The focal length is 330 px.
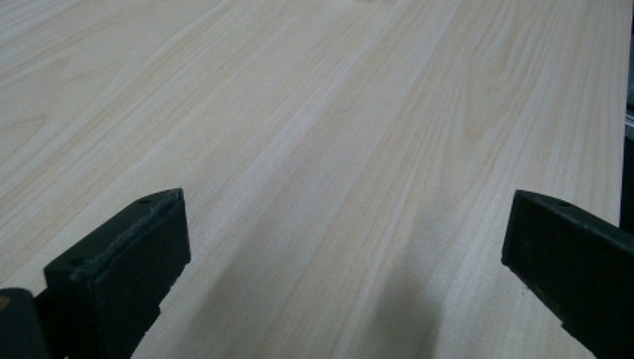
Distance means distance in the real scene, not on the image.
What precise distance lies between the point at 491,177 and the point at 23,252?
18.5 cm

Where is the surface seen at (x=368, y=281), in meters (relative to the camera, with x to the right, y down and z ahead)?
(0.019, 0.037, 0.118)

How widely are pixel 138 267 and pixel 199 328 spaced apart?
0.167 ft

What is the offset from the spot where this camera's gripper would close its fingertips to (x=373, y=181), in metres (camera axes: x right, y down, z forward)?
(0.014, -0.007, 0.025)

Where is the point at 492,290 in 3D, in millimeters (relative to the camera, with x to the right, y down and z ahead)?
(65, 41, 120)

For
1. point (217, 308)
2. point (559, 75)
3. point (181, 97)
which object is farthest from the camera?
point (559, 75)

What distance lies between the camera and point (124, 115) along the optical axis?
0.14 metres

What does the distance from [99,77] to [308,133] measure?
0.10 meters

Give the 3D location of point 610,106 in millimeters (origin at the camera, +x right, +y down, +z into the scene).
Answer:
(159, -39, 174)

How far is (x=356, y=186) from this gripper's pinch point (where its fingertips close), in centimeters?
2.5

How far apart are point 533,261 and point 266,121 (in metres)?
0.11

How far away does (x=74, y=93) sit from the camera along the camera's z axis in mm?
148

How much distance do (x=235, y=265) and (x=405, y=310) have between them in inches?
2.46

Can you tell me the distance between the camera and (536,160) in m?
0.15

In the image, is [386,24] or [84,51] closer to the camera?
[84,51]

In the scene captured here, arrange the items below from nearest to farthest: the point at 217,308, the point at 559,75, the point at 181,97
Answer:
the point at 217,308, the point at 181,97, the point at 559,75

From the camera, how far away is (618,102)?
17.7 cm

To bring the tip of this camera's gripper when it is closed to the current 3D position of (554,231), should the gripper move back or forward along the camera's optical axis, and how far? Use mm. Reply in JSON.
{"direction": "back", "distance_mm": 39}

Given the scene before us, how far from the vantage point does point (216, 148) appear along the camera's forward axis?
0.459 feet

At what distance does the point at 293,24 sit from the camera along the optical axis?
0.607 ft

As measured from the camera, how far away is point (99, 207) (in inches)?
4.82

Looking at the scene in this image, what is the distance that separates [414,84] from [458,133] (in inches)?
1.39

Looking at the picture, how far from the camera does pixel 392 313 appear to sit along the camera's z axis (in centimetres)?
11.3

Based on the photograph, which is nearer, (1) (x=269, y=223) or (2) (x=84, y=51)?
(1) (x=269, y=223)

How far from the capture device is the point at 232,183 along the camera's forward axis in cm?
13.2

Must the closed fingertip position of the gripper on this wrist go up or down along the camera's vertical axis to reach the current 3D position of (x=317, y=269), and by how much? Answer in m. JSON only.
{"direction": "down", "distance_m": 0.025}

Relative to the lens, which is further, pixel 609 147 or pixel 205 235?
pixel 609 147
